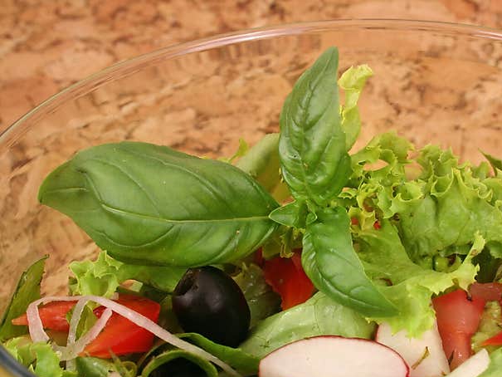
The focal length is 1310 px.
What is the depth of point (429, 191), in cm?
38.8
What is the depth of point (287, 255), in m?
0.386
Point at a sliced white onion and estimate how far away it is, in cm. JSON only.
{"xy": [132, 319], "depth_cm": 35.8}
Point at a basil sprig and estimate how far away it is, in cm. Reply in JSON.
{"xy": [319, 187], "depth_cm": 37.0}
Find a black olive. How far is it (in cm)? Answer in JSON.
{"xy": [212, 306], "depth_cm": 35.5}
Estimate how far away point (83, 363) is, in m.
0.355
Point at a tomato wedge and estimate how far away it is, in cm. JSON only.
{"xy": [457, 323], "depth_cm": 36.5}
